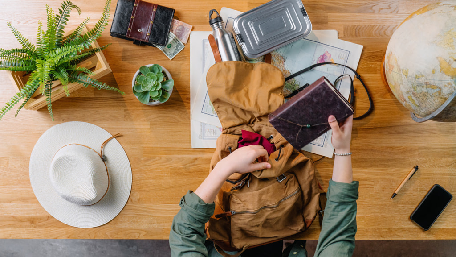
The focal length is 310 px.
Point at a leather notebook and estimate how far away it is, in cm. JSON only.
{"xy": [310, 113], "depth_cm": 80.1}
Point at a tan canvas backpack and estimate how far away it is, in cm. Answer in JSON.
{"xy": [262, 188], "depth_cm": 90.8}
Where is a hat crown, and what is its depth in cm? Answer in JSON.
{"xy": [79, 175], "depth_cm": 92.0}
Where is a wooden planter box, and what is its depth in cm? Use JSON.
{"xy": [56, 85], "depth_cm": 90.5}
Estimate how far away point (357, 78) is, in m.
0.983
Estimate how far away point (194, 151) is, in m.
1.001
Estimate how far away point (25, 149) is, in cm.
99.2
